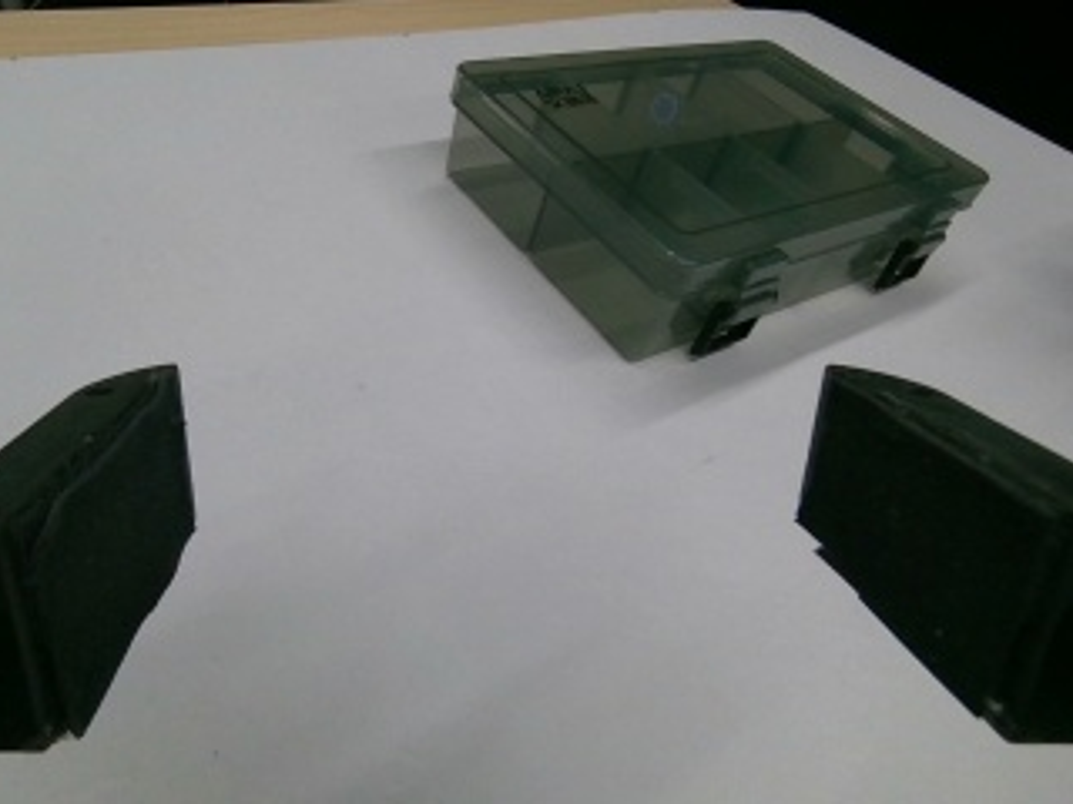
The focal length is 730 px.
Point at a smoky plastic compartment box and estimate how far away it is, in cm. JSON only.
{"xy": [685, 195], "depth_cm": 26.6}
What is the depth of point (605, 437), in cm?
22.9
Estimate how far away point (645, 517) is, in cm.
21.0
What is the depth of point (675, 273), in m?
0.224
